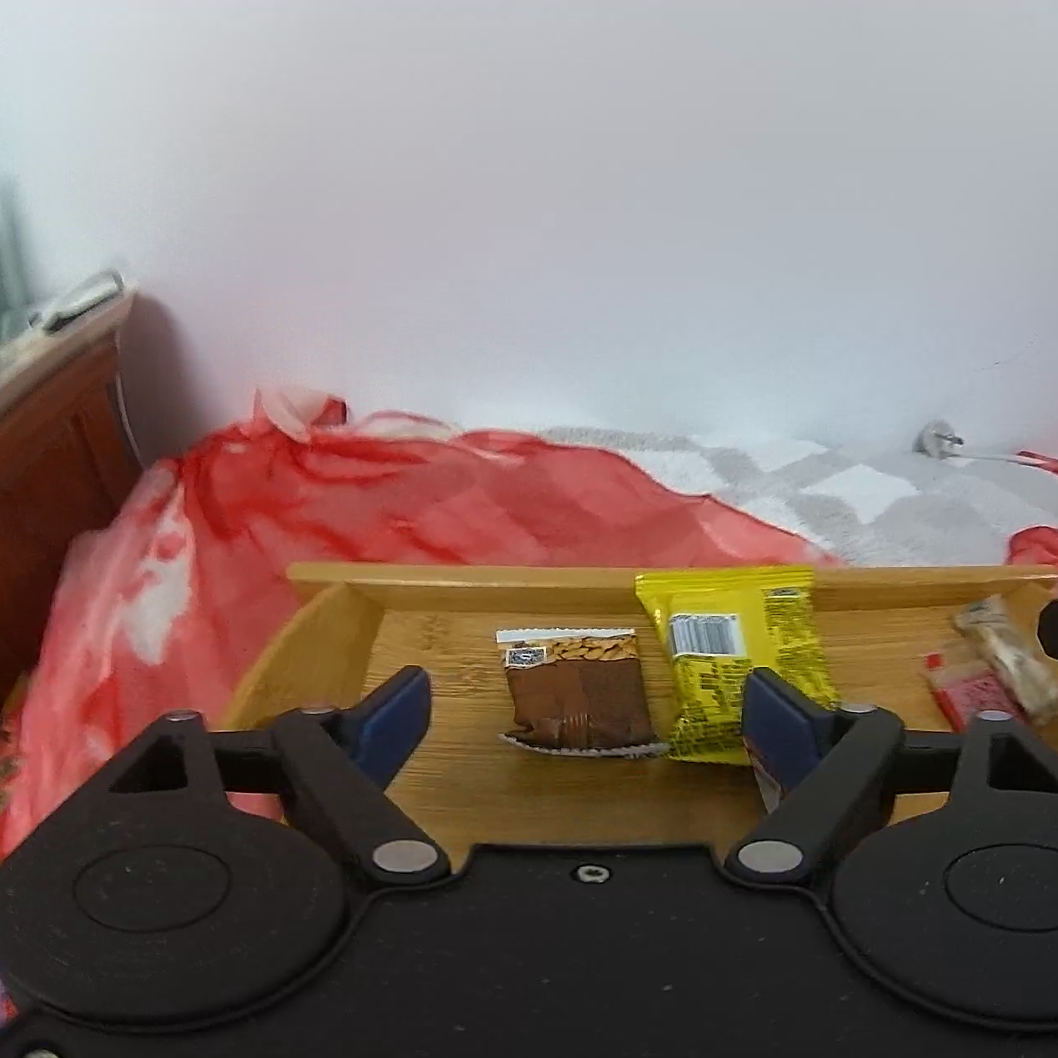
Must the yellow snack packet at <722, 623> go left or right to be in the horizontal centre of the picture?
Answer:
left
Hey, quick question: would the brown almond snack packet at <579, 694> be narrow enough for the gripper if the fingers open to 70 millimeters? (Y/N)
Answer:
Y
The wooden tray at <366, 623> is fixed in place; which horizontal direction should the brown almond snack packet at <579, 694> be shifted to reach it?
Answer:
left
